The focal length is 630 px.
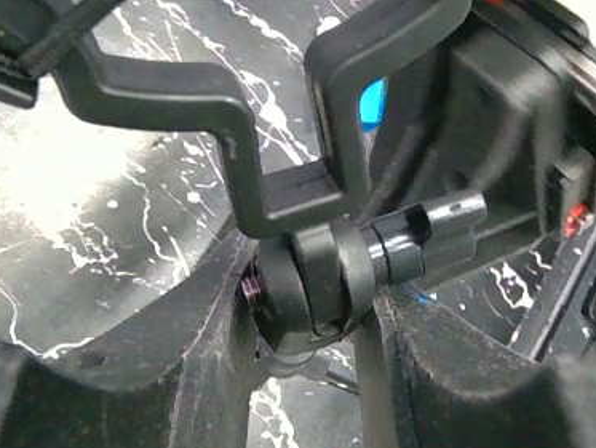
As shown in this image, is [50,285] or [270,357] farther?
[50,285]

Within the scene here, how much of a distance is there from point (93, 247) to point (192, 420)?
0.314m

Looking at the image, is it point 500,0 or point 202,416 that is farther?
point 500,0

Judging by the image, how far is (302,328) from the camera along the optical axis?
113mm

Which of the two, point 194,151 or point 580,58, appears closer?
point 580,58

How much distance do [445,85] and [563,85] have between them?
1.20 inches

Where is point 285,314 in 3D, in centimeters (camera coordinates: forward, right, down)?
(11.1, -0.2, 1.6)

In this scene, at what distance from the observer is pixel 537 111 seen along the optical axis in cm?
15.7

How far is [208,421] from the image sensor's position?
76mm

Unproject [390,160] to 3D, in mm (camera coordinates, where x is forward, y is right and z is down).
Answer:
(200, 30, -20)

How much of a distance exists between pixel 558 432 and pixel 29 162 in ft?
1.180

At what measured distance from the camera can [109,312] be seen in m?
0.363

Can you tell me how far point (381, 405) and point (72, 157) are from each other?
316 mm

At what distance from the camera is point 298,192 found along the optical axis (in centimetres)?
10.0

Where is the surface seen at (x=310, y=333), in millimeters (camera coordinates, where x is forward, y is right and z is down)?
(116, 2, 20)

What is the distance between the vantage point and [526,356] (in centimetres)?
50.3

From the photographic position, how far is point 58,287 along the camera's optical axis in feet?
1.154

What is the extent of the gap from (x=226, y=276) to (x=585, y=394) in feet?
0.274

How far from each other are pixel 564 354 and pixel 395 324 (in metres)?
0.483

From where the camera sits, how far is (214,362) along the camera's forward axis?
8.1cm

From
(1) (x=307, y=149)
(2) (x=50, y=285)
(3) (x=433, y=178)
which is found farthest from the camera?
(1) (x=307, y=149)

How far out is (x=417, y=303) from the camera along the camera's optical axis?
0.100 meters

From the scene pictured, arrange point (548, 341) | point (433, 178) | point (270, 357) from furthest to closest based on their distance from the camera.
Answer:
point (548, 341)
point (433, 178)
point (270, 357)
